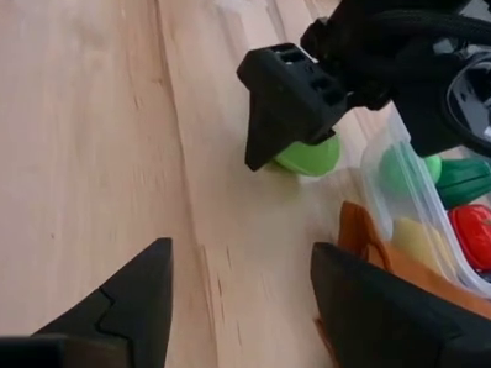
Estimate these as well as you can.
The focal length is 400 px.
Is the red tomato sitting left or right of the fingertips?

Right.

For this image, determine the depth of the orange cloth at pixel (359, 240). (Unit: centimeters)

28.2 centimeters.

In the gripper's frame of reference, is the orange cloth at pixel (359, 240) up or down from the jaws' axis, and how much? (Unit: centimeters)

7.6 centimeters down.

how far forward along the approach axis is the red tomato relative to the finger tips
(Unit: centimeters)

18.9 centimeters.

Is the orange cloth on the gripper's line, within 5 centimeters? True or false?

False.

